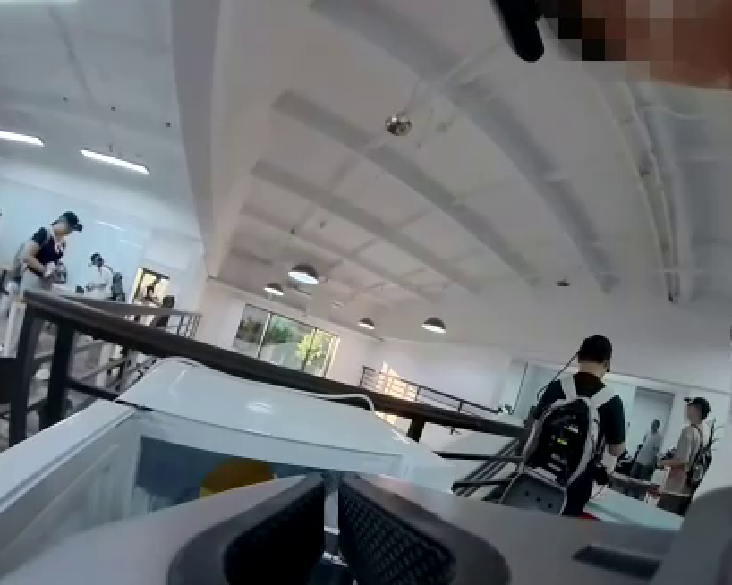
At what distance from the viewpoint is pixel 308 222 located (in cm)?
564.3

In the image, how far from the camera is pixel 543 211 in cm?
348.8

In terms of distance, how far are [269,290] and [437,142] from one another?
4.718 metres

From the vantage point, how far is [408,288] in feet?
22.644

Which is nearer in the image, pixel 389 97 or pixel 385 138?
pixel 389 97

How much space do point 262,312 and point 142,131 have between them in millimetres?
4409

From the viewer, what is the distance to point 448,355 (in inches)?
251.24

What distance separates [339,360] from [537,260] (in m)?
4.720

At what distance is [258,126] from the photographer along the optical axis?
3.215 metres

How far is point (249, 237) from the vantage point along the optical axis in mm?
6255

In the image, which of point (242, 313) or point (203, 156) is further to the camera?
point (242, 313)

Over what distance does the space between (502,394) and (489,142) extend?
4.995 m

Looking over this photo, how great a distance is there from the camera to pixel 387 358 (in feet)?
22.600

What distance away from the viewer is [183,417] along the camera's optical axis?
21.3cm

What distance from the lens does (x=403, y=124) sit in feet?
6.424

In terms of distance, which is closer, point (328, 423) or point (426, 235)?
point (328, 423)

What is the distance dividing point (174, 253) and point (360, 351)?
15.587 ft

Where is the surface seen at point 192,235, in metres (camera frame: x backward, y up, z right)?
(-4.559, 1.205, -3.261)

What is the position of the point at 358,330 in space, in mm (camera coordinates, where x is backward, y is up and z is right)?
(-6885, -961, -176)

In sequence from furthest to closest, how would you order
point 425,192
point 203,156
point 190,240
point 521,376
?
point 521,376
point 190,240
point 425,192
point 203,156

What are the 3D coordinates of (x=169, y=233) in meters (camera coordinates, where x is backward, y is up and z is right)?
(-4.410, 1.273, -3.710)

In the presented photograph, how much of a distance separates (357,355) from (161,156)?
5.963 m

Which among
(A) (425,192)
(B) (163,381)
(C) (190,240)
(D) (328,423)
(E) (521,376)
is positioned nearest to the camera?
(B) (163,381)
